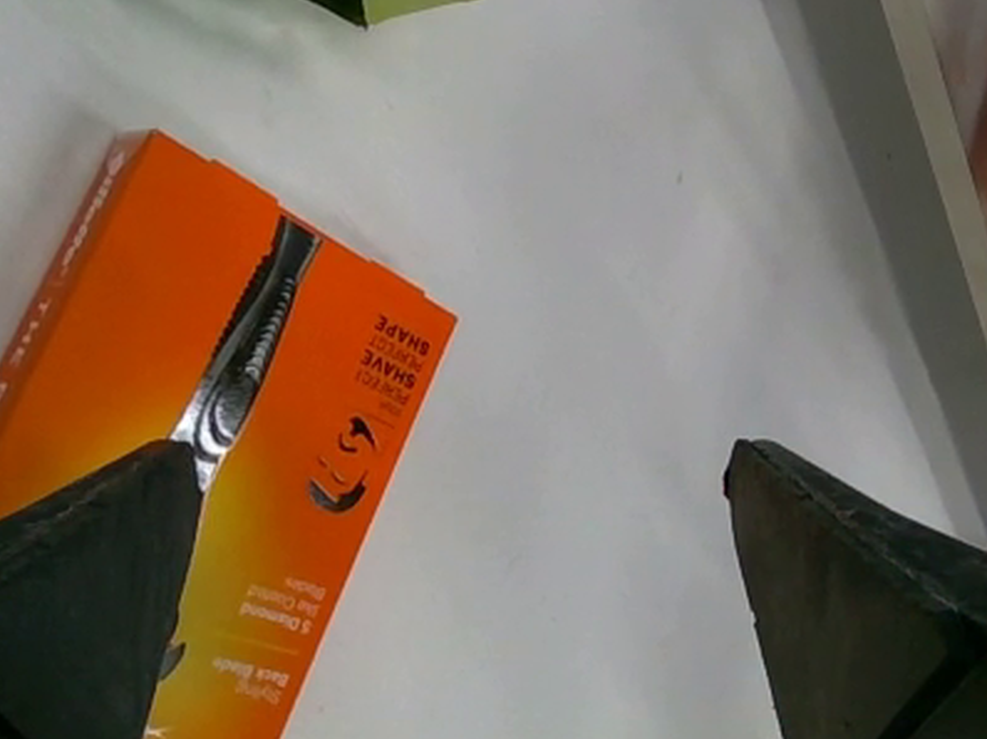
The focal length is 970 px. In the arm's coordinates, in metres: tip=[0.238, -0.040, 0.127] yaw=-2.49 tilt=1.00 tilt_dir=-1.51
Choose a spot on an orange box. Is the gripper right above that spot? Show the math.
Orange box: pixel (182, 278)
Spot straight below the gripper: (197, 391)
Error right in the picture ≈ -0.002 m
Error up in the picture ≈ 0.027 m
Picture right, in the arm's axes = (cos(yaw), sin(yaw)) = (cos(-2.49), sin(-2.49)) = (-0.795, -0.606)
Picture up, in the arm's axes = (-sin(yaw), cos(yaw)) = (0.606, -0.795)
Move = error right × picture right + error up × picture up = -0.002 × (-0.795, -0.606) + 0.027 × (0.606, -0.795) = (0.018, -0.020) m
Target = tip + move = (0.238, -0.040) + (0.018, -0.020) = (0.256, -0.060) m
Distance to move = √(0.018² + (-0.020)²) = 0.027 m
Lined up (within 0.02 m)? 0.027 ≥ 0.02, so no
